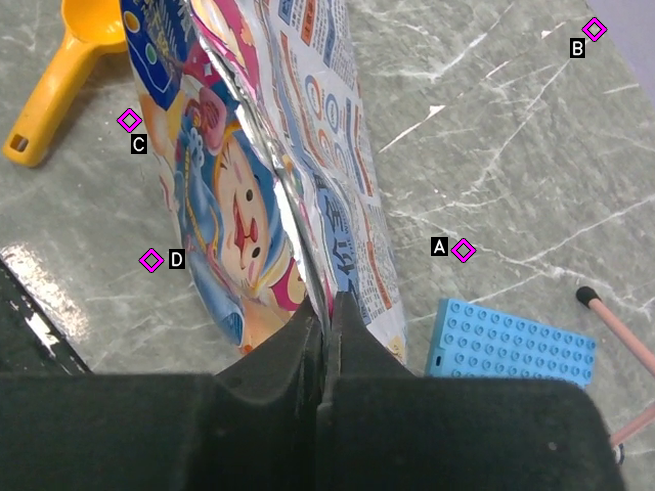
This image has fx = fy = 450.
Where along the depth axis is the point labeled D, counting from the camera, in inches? 15.6
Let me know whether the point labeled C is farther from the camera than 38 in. No.
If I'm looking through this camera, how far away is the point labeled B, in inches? 21.9
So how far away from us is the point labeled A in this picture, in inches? 18.7
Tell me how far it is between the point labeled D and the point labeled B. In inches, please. 23.7
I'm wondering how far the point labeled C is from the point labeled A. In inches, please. 13.8
